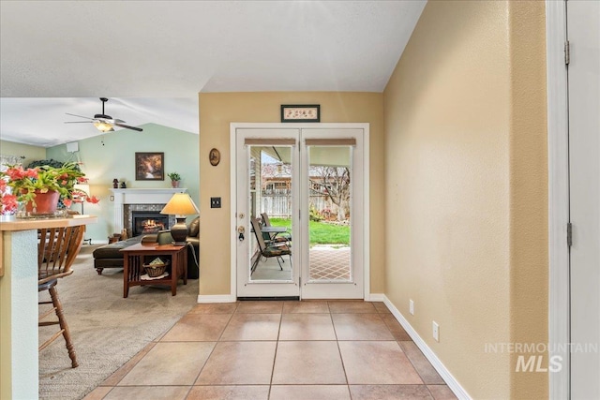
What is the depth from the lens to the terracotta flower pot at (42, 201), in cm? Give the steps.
Opposite edges: (26, 205), (57, 204)
Physical size across the view: about 17.6 cm
Size in the image = sqrt((57 - 26)^2 + (205 - 204)^2) = 31 px
Focal length: about 280 px
Depth = focal length * physical size / size in the image = 280 * 17.6 / 31 = 159.0 cm
